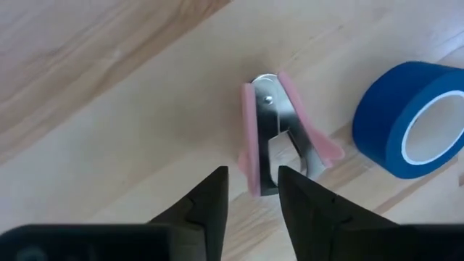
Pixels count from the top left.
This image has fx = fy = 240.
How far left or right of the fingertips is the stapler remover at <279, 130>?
I need to move sideways to line up with the stapler remover at <279, 130>, and the move is 1.0 cm to the right.

